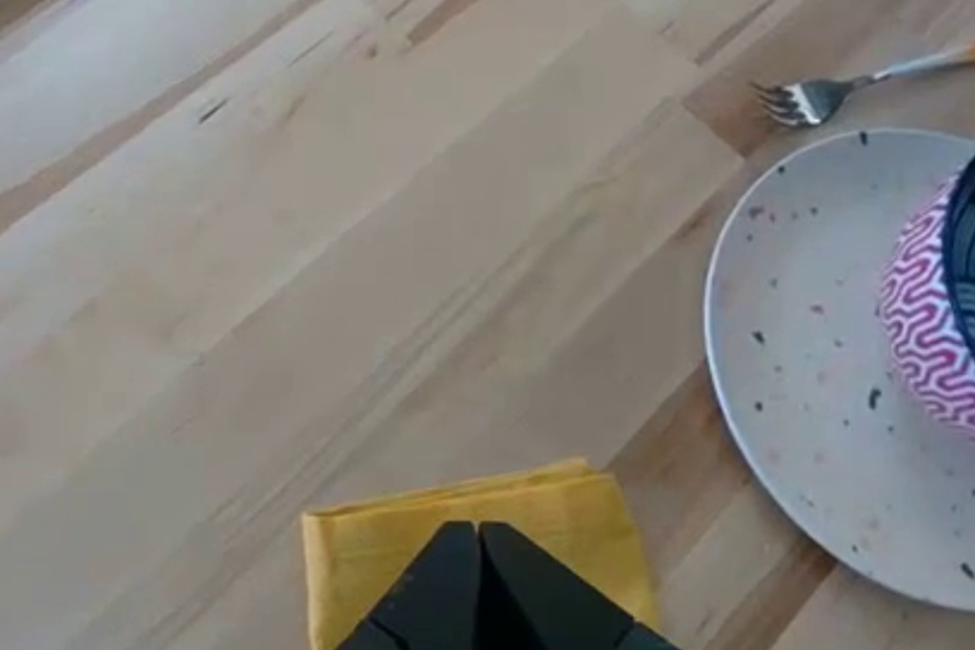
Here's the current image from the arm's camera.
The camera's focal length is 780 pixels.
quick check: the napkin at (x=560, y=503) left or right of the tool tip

Right.

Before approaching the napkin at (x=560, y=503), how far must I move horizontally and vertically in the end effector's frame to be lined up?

Right 39 millimetres, then down 62 millimetres.

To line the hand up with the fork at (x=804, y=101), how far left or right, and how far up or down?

Right 162 millimetres, then up 76 millimetres.

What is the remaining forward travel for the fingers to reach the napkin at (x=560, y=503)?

150 millimetres.

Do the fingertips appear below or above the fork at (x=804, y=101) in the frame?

Below.

